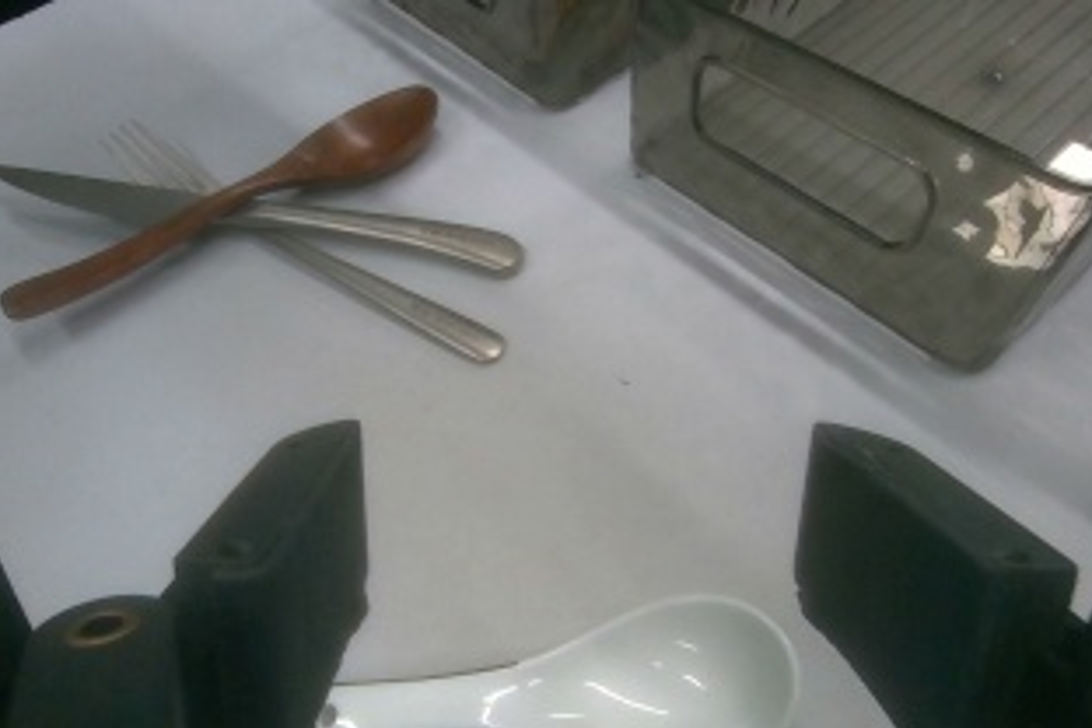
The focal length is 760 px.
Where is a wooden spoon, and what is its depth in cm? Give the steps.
Pixel: (372, 138)
Endpoints: (17, 317), (436, 108)
Span in the image = sqrt((436 - 17)^2 + (317 - 108)^2) = 468 px
True span: about 17.8 cm
Depth = focal length * true span / span in the image = 760 * 17.8 / 468 = 28.9 cm
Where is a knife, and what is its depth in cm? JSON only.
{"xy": [131, 201], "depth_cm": 30.5}
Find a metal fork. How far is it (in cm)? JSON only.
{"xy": [155, 162], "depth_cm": 33.0}
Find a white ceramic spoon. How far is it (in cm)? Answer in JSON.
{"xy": [659, 698], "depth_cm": 18.9}
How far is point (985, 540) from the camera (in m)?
0.070
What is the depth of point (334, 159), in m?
0.300
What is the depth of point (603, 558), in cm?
21.8
